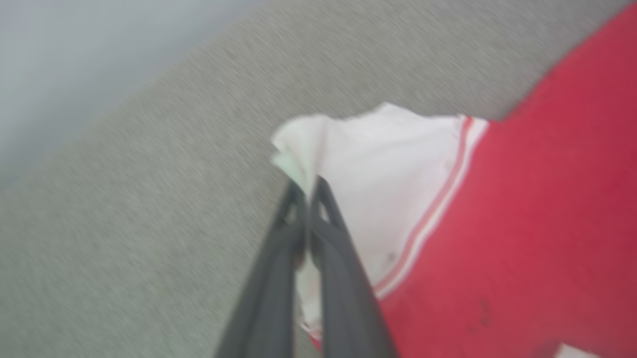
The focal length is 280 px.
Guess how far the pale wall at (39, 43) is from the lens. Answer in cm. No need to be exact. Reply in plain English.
From the viewpoint of this photo, the pale wall at (39, 43) is 27 cm away.
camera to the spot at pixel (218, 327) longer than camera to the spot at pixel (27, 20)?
nope
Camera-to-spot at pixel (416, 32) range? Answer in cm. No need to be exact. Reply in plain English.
Seen from the camera, the spot at pixel (416, 32) lies at a depth of 22 cm.
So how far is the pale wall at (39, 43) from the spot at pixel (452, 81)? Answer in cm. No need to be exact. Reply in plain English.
As the crow flies, the pale wall at (39, 43) to the spot at pixel (452, 81) is 40 cm.
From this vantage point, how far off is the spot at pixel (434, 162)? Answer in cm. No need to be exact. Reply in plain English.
Along the camera's viewing axis, the spot at pixel (434, 162) is 19 cm out.
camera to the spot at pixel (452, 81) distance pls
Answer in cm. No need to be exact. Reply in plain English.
The estimated depth of the spot at pixel (452, 81) from the camera is 21 cm.
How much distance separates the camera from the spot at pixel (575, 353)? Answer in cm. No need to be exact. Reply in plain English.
Looking through the camera, the spot at pixel (575, 353) is about 16 cm away.
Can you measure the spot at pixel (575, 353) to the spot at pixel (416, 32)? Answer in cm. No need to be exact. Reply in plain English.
The segment joining the spot at pixel (575, 353) and the spot at pixel (416, 32) has a length of 25 cm.
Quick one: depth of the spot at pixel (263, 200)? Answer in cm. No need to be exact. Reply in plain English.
The depth of the spot at pixel (263, 200) is 20 cm.
